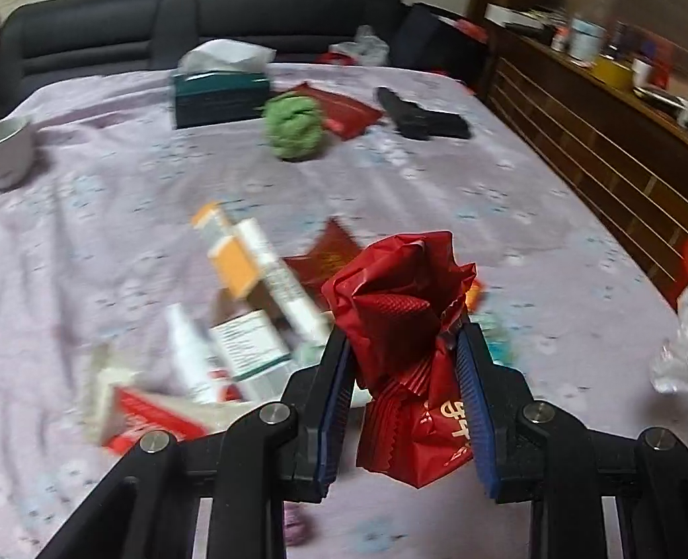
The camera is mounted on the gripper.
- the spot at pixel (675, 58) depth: 64 centimeters
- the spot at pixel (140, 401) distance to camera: 19 centimeters
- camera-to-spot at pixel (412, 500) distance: 21 centimeters
